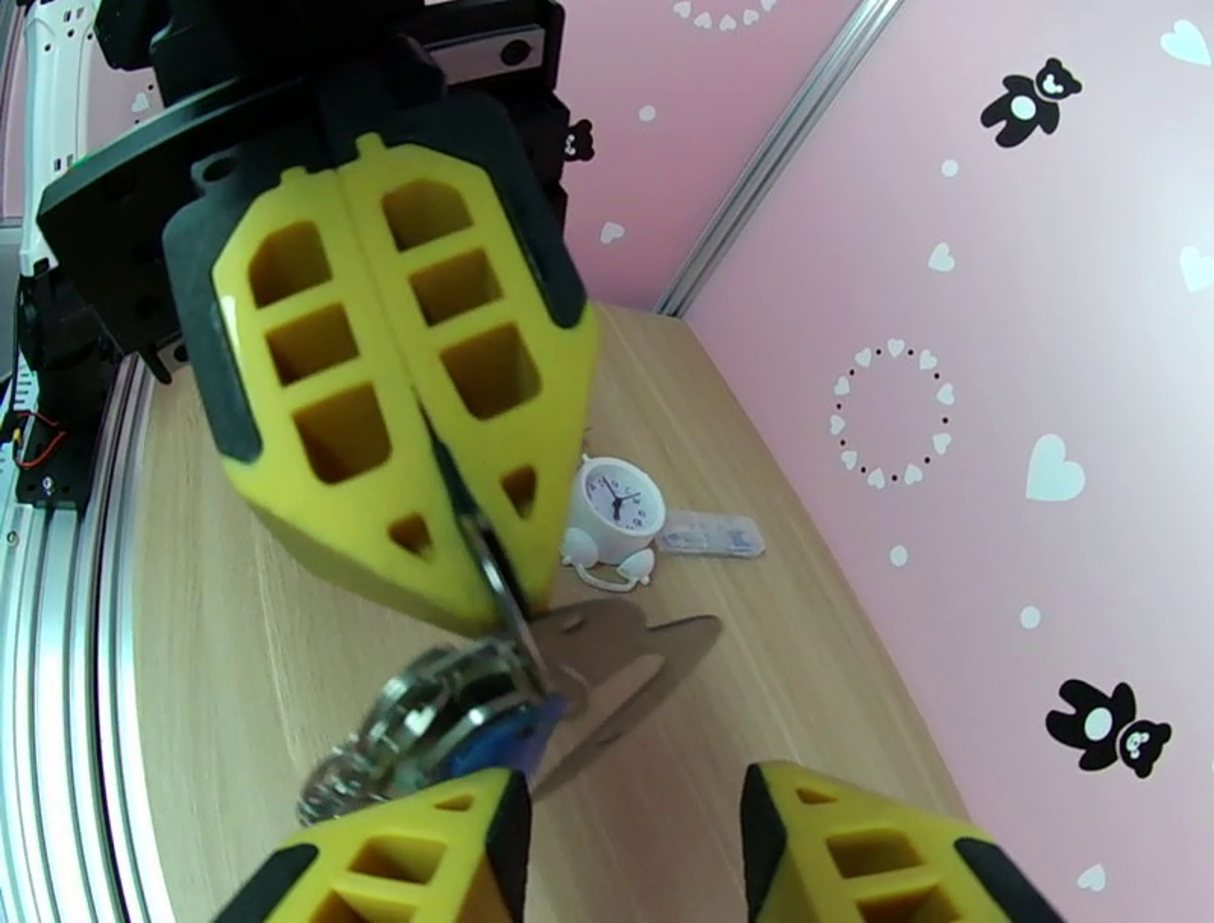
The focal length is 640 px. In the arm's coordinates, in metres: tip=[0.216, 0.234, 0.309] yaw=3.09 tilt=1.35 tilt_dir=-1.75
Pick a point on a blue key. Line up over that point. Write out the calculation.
Blue key: pixel (512, 738)
Going straight down, the gripper lands at: (372, 917)
Gap right in the picture ≈ -0.022 m, ignoring height (the point only appears right of the landing spot because of the viewpoint)
Gap up in the picture ≈ 0.004 m
Picture right, in the arm's axes = (cos(yaw), sin(yaw)) = (cos(3.09), sin(3.09)) = (-0.999, 0.052)
Picture up, in the arm's axes = (-sin(yaw), cos(yaw)) = (-0.052, -0.999)
Move = gap right × picture right + gap up × picture up = -0.022 × (-0.999, 0.052) + 0.004 × (-0.052, -0.999) = (0.022, -0.005) m
New position = tip + move = (0.216, 0.234) + (0.022, -0.005) = (0.238, 0.229) m
Distance to move = √(0.022² + (-0.005)²) = 0.023 m
Lined up before moving (within 0.02 m)? 0.023 ≥ 0.02, so no
